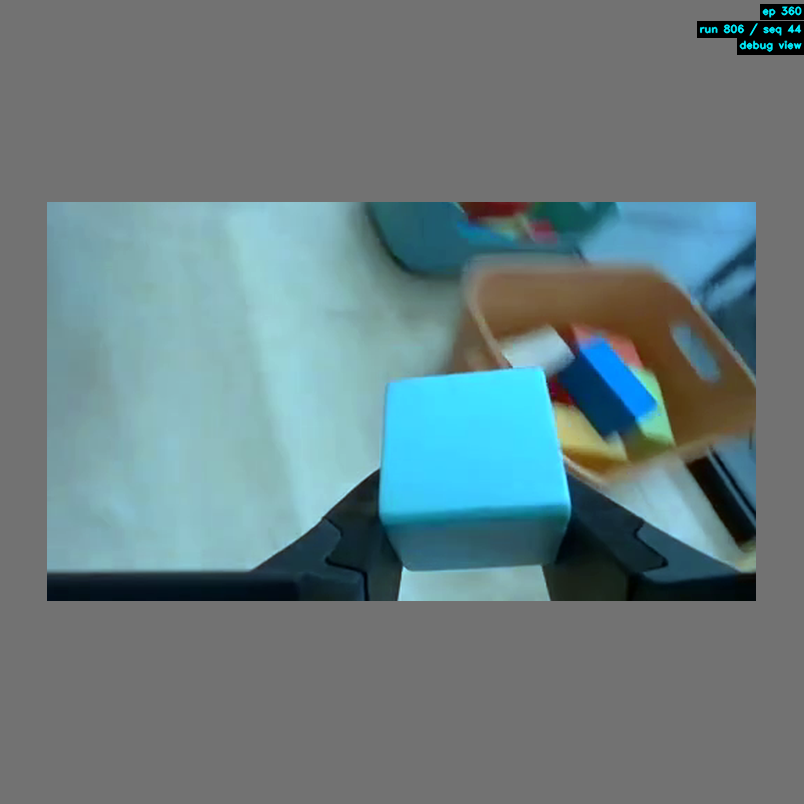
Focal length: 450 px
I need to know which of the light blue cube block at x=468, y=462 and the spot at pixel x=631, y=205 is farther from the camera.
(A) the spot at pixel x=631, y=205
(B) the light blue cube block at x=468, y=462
A
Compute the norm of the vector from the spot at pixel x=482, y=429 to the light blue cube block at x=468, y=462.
0.007 m.
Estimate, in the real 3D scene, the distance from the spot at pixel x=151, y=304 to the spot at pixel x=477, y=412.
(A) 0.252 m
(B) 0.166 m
A
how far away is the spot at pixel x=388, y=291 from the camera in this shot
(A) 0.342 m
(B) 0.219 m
A
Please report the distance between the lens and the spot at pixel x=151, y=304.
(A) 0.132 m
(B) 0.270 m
B
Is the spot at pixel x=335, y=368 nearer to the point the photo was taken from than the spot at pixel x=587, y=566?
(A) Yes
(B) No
B
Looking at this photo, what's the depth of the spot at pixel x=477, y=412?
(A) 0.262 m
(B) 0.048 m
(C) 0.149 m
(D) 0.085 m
D
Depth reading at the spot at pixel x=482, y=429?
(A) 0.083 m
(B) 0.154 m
A
